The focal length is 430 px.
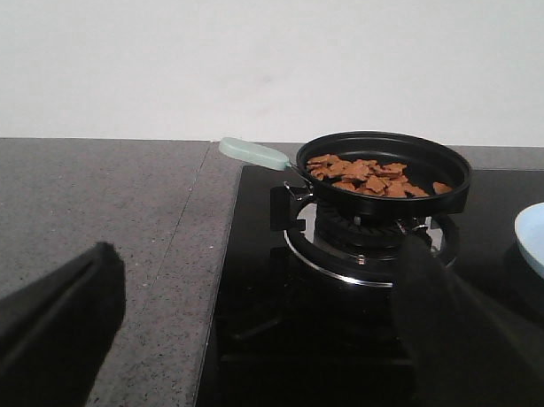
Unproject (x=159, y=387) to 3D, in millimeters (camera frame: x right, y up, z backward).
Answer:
(-78, -128, -310)

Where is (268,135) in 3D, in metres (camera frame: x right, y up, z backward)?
(-0.007, 0.112, -0.711)

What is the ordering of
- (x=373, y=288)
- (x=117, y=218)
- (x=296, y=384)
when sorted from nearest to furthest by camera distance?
1. (x=296, y=384)
2. (x=373, y=288)
3. (x=117, y=218)

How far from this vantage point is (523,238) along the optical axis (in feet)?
1.462

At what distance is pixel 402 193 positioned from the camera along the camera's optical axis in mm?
402

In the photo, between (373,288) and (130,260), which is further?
(130,260)

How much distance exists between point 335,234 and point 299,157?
0.084m

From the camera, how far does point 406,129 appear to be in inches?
27.58

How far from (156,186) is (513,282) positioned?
42.0cm

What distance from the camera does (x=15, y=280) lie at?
0.408m

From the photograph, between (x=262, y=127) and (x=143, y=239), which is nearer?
(x=143, y=239)

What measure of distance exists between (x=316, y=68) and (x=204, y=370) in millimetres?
480

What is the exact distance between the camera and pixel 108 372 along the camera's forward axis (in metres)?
0.321

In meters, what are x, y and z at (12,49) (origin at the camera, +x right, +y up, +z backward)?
(-0.389, 0.232, -0.646)

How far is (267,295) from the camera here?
0.388m

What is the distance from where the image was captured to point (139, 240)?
46.6cm

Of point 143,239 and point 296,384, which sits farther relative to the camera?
point 143,239

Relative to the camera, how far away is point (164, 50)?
2.112 ft

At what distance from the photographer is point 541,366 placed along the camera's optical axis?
2.63 inches

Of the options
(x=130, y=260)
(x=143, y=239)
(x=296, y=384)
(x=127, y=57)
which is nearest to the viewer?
(x=296, y=384)

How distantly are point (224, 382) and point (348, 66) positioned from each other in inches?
19.60

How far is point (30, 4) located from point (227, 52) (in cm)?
28.7

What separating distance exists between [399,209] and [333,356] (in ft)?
0.424
